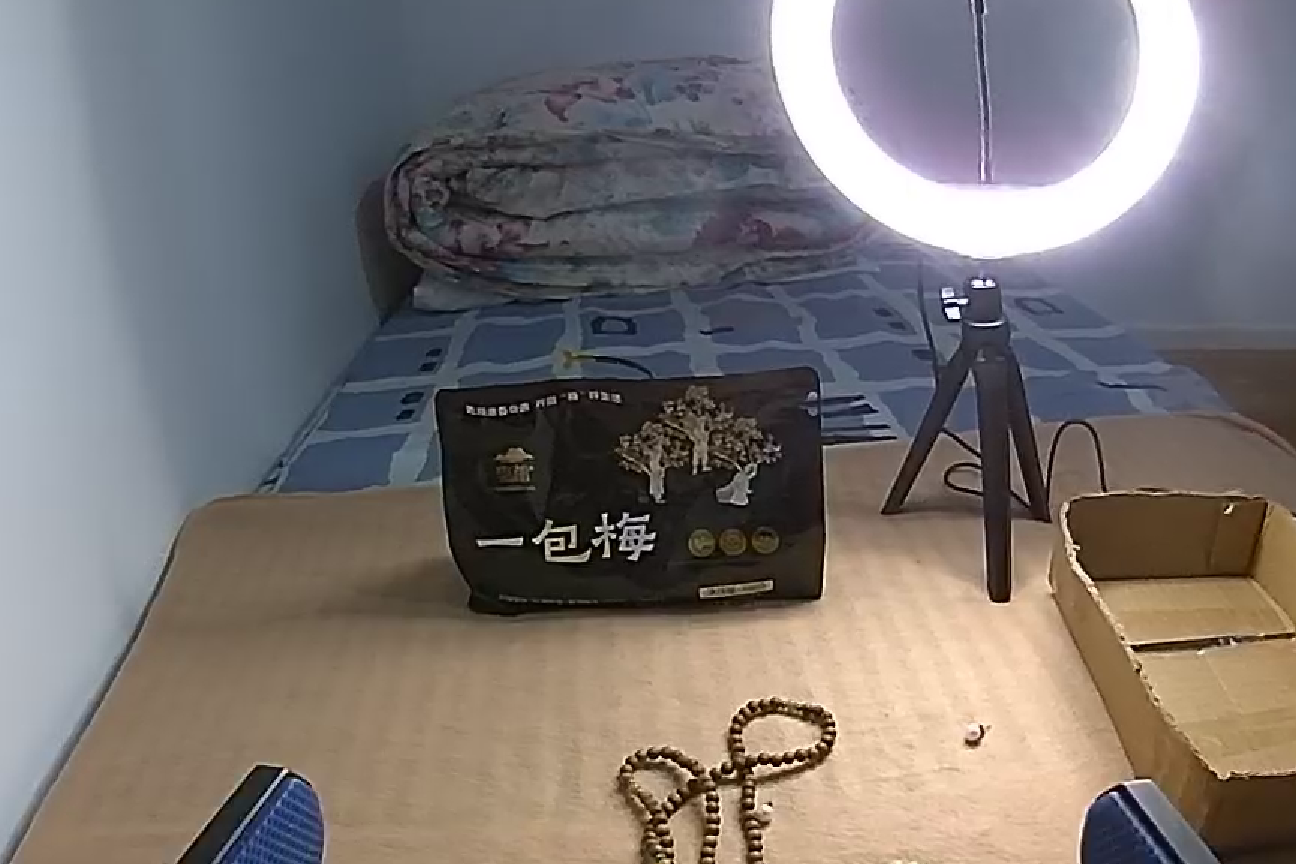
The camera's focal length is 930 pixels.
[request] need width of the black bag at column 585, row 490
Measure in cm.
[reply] approximately 14 cm
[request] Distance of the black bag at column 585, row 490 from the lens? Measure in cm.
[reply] approximately 56 cm
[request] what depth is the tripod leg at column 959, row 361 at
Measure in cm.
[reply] approximately 59 cm
